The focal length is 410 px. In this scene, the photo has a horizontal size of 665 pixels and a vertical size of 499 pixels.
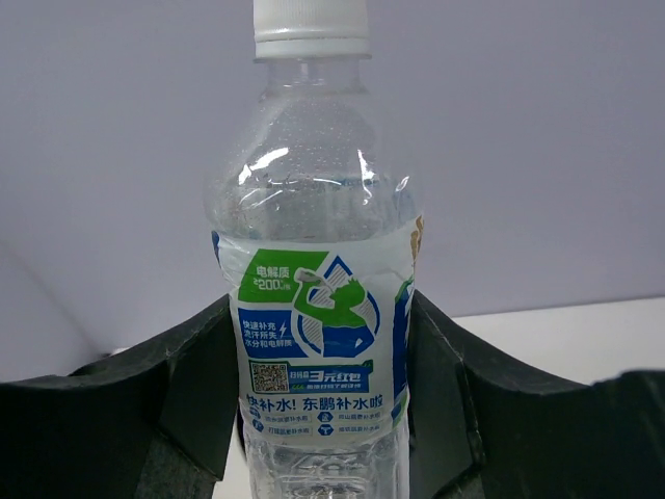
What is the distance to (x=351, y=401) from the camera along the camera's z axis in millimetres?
120

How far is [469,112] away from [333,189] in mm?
446

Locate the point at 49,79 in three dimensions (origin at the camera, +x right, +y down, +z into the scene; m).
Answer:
(-0.372, -0.212, 0.512)

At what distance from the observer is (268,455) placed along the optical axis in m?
0.129

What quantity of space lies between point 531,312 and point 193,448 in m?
0.693

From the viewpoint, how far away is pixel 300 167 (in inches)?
4.18

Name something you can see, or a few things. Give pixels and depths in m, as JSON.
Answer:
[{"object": "labelled bottle", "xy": [317, 312], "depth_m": 0.109}]

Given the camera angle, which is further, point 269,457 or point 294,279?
point 269,457

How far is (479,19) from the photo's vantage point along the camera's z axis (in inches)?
16.99

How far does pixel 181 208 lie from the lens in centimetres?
62.3

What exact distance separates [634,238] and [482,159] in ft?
0.857

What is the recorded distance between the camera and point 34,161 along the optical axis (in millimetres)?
596

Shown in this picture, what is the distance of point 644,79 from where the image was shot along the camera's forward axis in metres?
0.453

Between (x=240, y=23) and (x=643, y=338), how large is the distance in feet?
2.295

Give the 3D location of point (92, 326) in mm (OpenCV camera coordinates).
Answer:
(-506, 164, 822)

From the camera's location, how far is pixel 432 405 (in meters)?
0.093

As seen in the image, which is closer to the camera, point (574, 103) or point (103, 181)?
point (574, 103)

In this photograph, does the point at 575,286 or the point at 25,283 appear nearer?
the point at 575,286
